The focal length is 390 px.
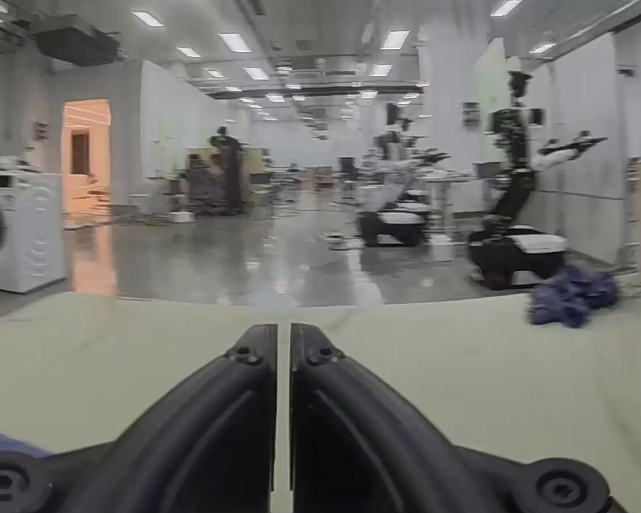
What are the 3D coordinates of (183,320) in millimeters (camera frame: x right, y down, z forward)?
(-354, 180, 1003)

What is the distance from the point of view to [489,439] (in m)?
0.51

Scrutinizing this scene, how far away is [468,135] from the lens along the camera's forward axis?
19.857 ft

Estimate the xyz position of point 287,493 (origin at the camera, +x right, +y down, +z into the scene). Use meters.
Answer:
(-0.032, 0.290, 0.431)

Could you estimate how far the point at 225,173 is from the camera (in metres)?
7.12

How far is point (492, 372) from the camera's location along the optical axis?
2.302 feet

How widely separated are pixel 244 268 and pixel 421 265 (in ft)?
5.34

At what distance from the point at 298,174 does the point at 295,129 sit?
1075 mm

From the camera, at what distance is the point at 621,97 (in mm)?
2194

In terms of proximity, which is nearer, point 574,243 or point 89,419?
point 89,419

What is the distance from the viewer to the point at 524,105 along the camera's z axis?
2.50 metres

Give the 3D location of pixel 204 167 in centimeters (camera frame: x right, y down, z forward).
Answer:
(-219.4, -164.4, 706.4)

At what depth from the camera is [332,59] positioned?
320.01 inches

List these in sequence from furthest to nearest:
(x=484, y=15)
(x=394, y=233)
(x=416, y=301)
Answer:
(x=484, y=15) → (x=394, y=233) → (x=416, y=301)

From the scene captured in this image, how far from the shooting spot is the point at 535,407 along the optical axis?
563 millimetres

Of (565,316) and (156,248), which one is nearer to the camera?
(565,316)

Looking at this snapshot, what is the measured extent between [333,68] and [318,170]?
8.003ft

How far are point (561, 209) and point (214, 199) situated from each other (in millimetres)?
5776

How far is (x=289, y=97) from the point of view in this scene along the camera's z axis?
317.24 inches

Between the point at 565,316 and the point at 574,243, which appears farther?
the point at 574,243

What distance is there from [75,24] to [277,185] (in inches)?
194.33

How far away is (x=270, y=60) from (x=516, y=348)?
28.339ft

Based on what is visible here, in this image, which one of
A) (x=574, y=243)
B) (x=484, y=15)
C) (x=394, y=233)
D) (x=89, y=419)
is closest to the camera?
(x=89, y=419)
